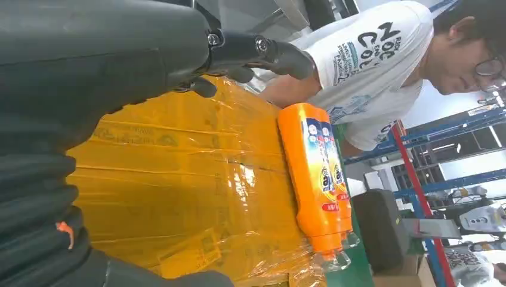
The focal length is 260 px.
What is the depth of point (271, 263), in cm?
36.0
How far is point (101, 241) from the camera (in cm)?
19.6
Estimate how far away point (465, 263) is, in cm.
252.8
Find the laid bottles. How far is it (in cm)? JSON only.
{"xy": [316, 173], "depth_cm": 45.0}
